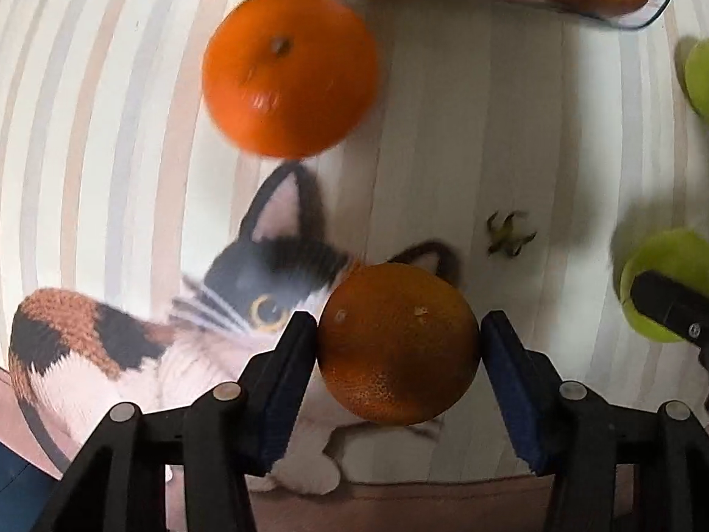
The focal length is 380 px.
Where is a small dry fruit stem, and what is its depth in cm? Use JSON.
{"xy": [507, 233], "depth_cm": 15.9}
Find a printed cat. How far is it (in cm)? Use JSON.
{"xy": [248, 294], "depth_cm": 14.7}
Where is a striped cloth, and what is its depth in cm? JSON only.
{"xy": [89, 81], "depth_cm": 13.3}
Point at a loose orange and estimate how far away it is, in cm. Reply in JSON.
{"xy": [290, 71], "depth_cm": 10.1}
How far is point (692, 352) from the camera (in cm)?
17.8
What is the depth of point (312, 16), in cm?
10.3
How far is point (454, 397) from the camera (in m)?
0.101
